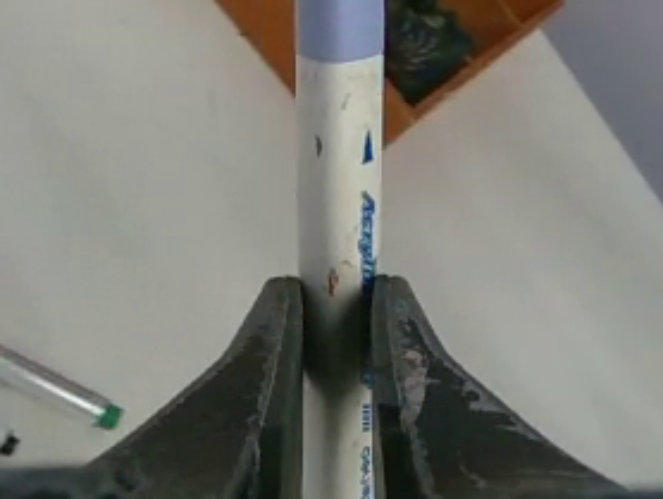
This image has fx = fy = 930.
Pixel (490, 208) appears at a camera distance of 56.0 cm.
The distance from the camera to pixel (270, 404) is 9.5 cm.
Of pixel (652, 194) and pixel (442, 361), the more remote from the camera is pixel (652, 194).
